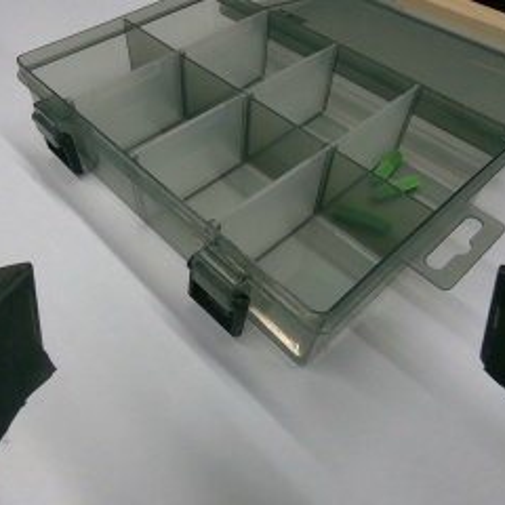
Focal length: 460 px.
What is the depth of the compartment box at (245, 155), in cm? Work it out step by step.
True span ≈ 21.0 cm
Edge pixels: (33, 95), (502, 229)
Apparent span = √((502 - 33)² + (229 - 95)²) = 488 px
Depth = focal length · true span / apparent span = 460 · 21.0 / 488 = 19.8 cm
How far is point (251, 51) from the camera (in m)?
0.262
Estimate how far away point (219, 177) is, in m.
0.230
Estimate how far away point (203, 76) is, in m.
0.221
